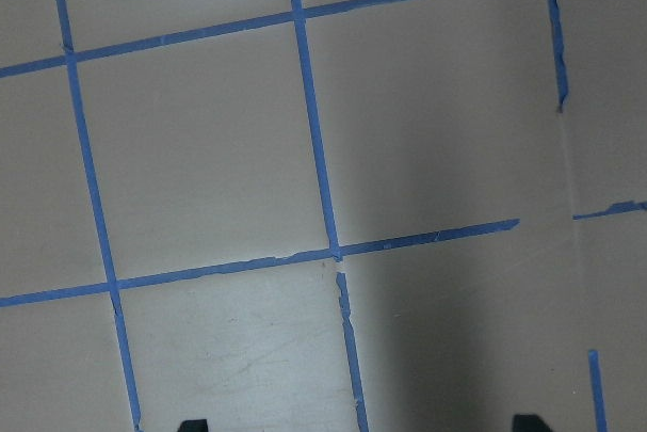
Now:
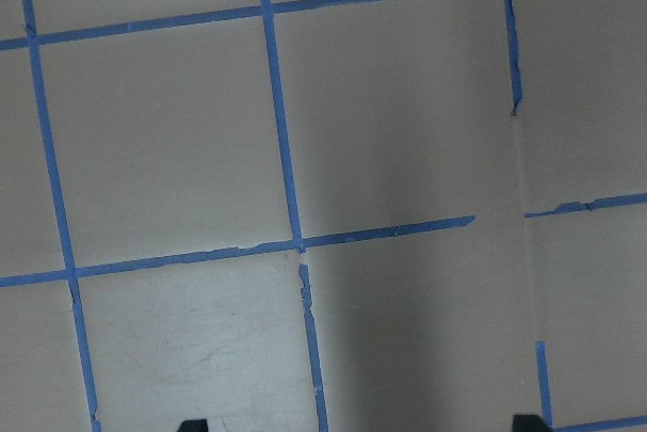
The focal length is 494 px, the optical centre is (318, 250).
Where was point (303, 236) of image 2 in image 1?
[340, 244]
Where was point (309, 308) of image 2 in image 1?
[348, 317]
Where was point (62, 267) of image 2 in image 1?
[103, 279]
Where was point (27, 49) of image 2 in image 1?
[65, 67]
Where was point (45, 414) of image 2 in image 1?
[91, 423]
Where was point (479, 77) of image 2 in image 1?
[521, 73]
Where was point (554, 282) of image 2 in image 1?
[607, 286]
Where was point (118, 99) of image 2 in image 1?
[154, 112]
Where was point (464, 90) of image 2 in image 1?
[505, 87]
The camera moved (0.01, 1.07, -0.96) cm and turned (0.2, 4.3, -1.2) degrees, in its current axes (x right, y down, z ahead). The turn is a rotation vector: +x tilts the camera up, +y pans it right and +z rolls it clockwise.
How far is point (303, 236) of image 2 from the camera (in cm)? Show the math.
Match in image 1: (340, 244)
Lens distortion: small
With the camera's turn undone = (340, 244) rotated by (-0.2, -4.3, 1.2) degrees = (303, 246)
Disparity in y = 246 - 236 = 10 px
Pixels from centre = 246 - 250 = -4 px
Depth = (focal length * move down - pixels from centre * move ahead) / disparity = (494 * 1.07 - (-4) * (-0.96)) / 10 = (528.58 - 3.84) / 10 = 524.74 / 10 = 52.5 cm
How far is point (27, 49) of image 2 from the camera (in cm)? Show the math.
Match in image 1: (65, 67)
Lens distortion: small
With the camera's turn undone = (65, 67) rotated by (-0.2, -4.3, 1.2) degrees = (21, 55)
Disparity in x = 21 - 27 = -6 px, too small to triangulate
Estimated depth ≈ 50.2 cm
